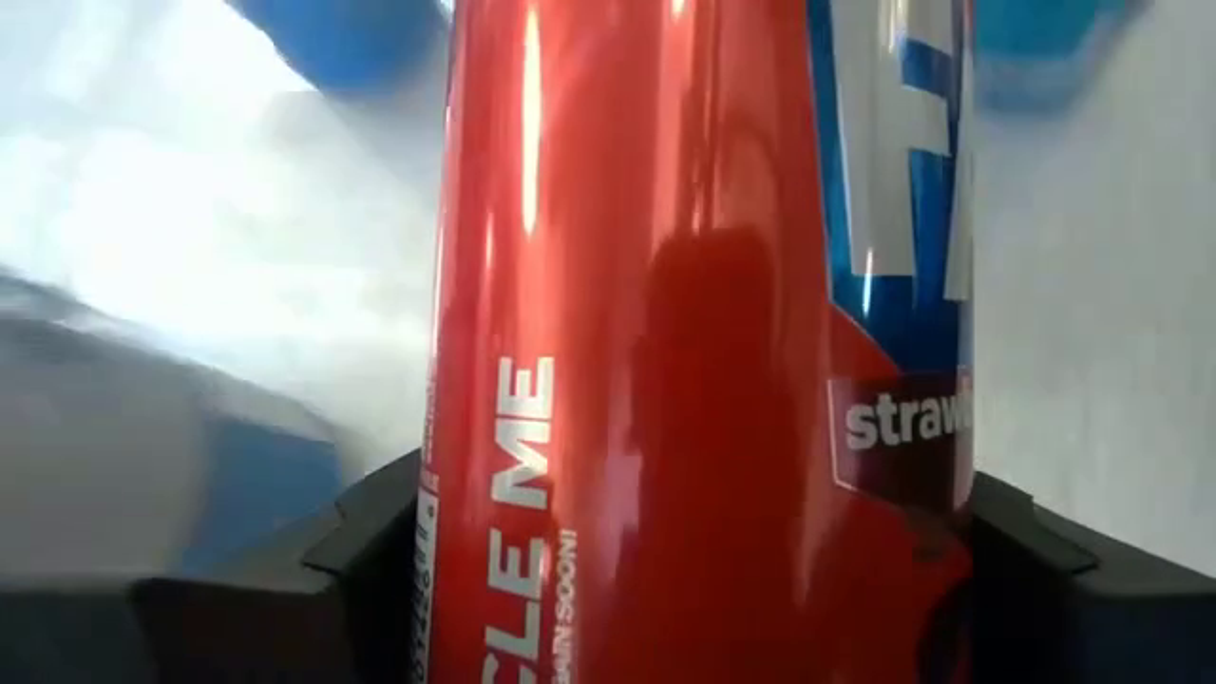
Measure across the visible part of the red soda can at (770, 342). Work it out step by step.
Physical span: about 5.8 cm
Opposite edges: (436, 342), (968, 342)
Span in pixels = 968 - 436 = 532 px
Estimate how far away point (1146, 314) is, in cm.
15.8
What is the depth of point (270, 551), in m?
0.063
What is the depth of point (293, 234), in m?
0.220
